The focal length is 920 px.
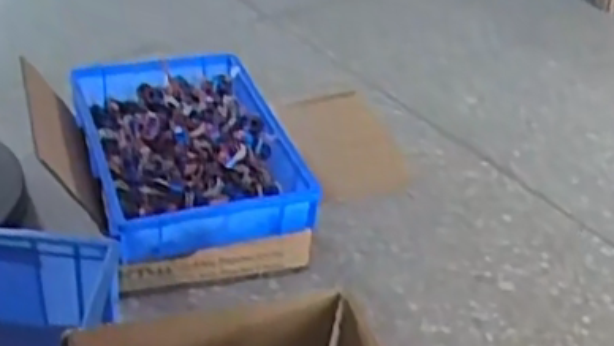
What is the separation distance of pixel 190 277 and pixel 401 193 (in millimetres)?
423

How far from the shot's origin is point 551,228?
1538 millimetres

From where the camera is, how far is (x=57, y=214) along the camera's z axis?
61.09 inches

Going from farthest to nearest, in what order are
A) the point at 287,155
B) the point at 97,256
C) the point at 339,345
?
the point at 287,155 → the point at 97,256 → the point at 339,345

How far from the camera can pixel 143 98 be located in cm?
146.8

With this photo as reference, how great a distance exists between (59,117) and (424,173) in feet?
2.090

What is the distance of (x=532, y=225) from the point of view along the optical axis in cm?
155.1

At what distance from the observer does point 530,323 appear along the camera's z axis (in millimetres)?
1376

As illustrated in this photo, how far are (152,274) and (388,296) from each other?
359 mm

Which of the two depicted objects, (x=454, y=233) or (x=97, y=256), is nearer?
(x=97, y=256)

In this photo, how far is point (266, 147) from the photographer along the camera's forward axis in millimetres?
1359

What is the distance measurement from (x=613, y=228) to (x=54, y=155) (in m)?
0.937

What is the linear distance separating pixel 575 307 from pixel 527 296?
0.071m

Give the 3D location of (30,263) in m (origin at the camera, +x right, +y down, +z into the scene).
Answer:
(-0.365, 0.119, 1.196)

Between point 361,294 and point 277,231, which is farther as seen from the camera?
point 361,294

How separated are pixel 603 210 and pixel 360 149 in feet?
1.468

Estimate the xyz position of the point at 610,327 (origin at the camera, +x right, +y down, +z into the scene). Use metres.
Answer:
(0.449, 0.230, 1.371)

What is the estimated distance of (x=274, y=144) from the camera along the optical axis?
4.446ft

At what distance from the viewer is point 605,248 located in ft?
4.962

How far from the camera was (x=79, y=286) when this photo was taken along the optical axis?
3.978 feet

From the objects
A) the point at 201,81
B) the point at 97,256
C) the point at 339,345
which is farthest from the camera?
the point at 201,81

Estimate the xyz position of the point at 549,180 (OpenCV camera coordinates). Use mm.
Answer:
(429, 14, 1636)

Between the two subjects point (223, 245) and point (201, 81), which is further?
point (201, 81)
